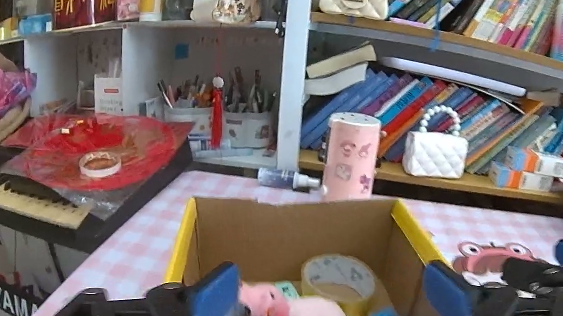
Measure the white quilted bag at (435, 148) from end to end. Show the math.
Physical size ≈ 14.8 cm
Edge pixels: (432, 177), (442, 104)
Size in the image = sqrt((442 - 432)^2 + (177 - 104)^2) = 74 px
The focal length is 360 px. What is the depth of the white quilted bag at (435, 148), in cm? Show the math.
Distance = focal length * physical size / size in the image = 360 * 14.8 / 74 = 72.0 cm
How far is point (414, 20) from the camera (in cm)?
65.1
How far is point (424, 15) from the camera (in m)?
0.646
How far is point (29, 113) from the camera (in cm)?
73.7
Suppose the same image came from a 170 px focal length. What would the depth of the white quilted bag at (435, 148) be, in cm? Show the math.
Distance = focal length * physical size / size in the image = 170 * 14.8 / 74 = 34.0 cm
